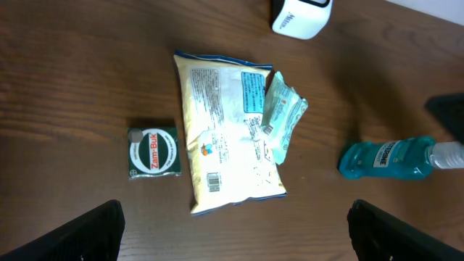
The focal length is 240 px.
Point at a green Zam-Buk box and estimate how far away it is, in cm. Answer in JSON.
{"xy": [154, 142], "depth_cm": 29.4}
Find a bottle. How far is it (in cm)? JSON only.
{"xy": [404, 159], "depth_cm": 31.3}
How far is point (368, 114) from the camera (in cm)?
46.8
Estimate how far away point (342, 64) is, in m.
0.46
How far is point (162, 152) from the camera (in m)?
0.30
